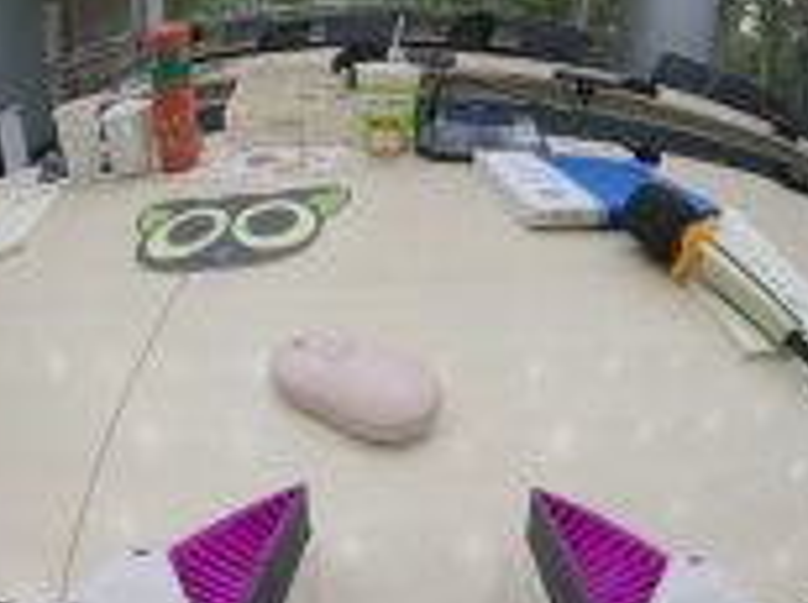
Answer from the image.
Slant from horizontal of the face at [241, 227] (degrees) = 0 degrees
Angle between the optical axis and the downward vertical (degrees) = 54 degrees
